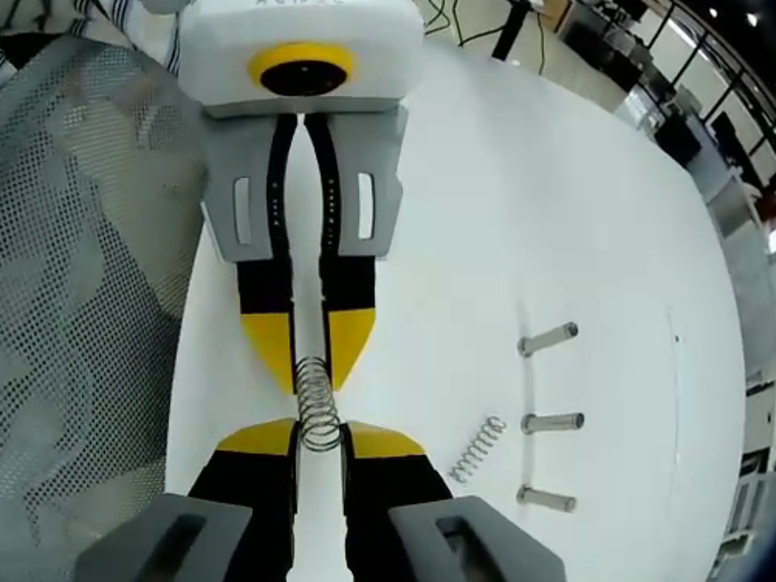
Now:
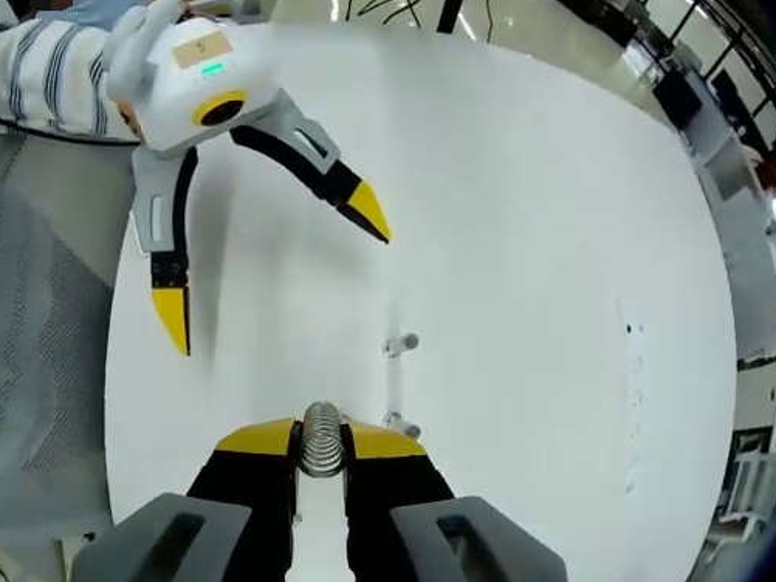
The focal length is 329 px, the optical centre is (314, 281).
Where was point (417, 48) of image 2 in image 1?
[488, 70]
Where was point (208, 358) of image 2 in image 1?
hidden
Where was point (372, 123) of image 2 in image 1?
[469, 131]
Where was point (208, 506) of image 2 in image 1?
on the gripper
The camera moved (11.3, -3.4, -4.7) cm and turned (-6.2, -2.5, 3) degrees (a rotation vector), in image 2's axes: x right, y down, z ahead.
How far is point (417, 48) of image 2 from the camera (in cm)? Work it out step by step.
Same point in image 1: (488, 70)
Lens distortion: too large to triangulate
Depth by eye ≈ 38.3 cm
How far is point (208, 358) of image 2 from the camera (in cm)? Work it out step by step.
Same point in image 1: hidden, so can't triangulate
Depth by eye ≈ 26.2 cm
